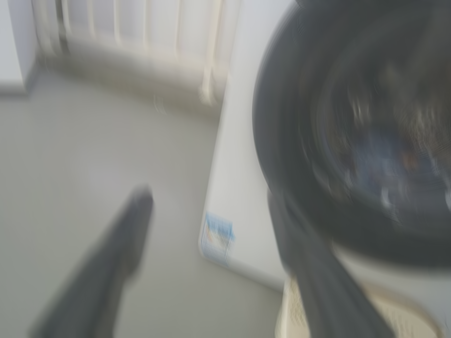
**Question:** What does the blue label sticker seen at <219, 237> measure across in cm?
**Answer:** 6.5

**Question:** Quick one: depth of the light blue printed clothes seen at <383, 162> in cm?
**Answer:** 47.4

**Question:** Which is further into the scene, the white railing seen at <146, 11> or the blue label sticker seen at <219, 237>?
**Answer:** white railing

